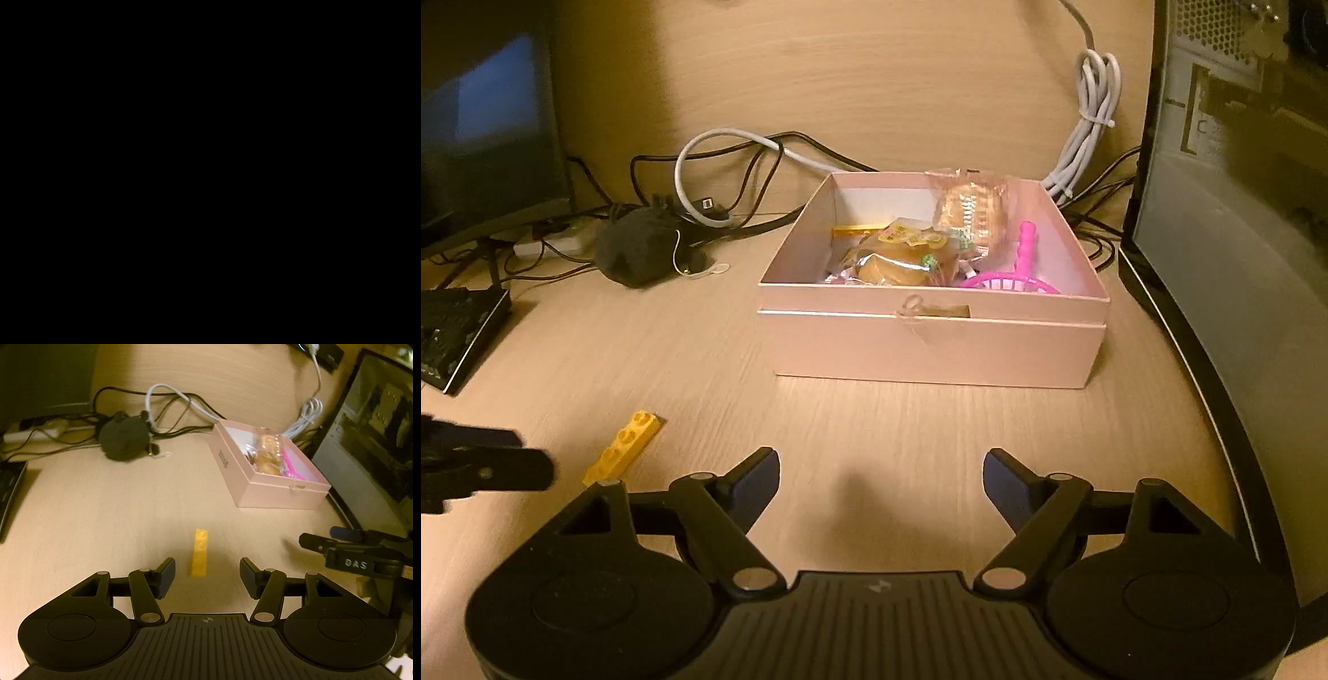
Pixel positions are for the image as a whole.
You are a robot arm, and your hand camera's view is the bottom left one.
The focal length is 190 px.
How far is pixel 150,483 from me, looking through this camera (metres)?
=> 0.281 m or so.
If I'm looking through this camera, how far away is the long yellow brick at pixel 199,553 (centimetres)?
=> It's roughly 22.5 cm from the lens.
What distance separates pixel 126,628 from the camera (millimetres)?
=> 52 mm from the camera.
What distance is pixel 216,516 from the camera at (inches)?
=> Roughly 10.8 in from the viewpoint.
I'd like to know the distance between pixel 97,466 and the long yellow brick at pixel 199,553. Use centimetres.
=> Around 21.8 cm, point to point.
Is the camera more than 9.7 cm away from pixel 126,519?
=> Yes
